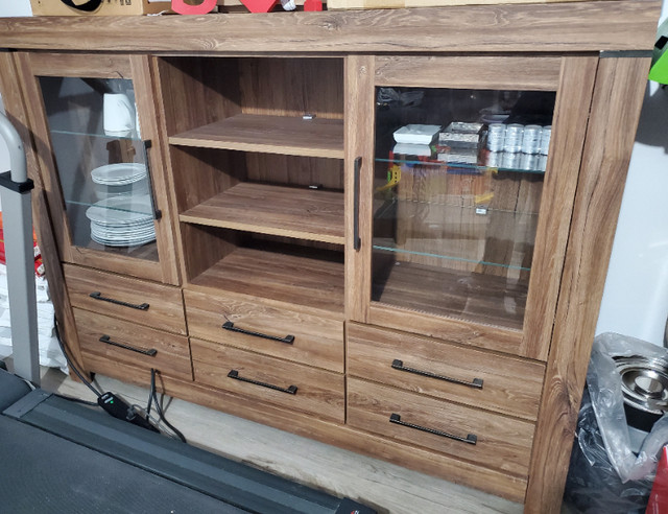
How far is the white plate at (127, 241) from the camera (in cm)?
191.0
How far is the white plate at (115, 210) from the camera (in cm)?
191.5
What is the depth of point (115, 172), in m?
1.90
